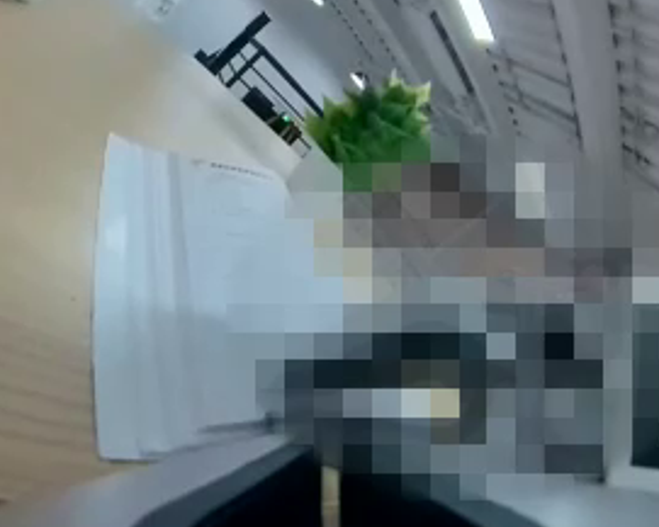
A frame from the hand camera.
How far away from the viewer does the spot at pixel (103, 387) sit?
I'd say 13.4 cm.
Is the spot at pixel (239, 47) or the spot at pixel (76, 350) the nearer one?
The spot at pixel (76, 350) is closest.
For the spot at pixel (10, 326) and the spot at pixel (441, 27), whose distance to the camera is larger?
The spot at pixel (441, 27), I'd say.
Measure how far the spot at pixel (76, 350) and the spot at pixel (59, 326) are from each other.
1.3 cm
